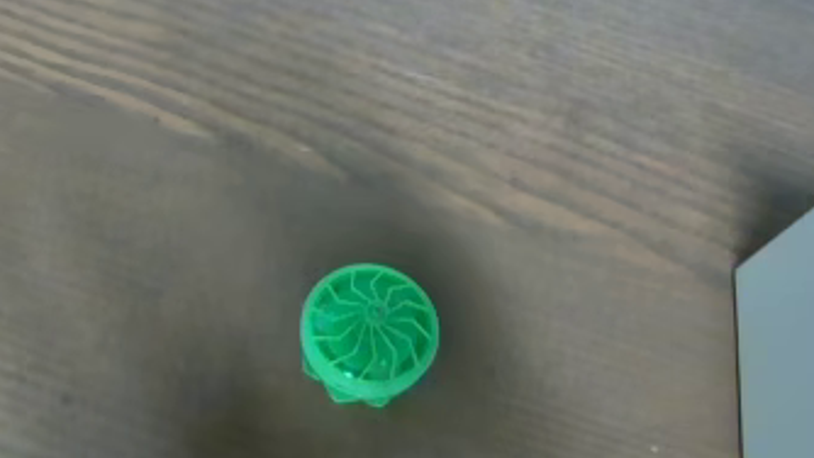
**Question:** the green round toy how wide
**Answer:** 2.0 in.

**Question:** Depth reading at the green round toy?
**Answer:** 11.6 in.

